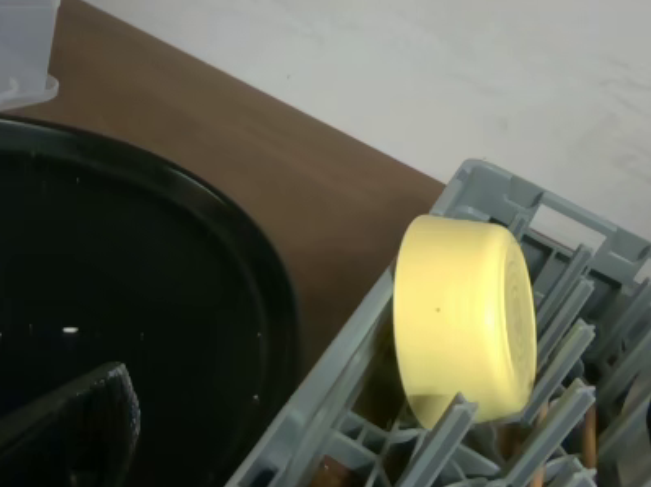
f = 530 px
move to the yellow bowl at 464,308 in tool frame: 0.04 m right, then 0.08 m down, then 0.13 m forward.
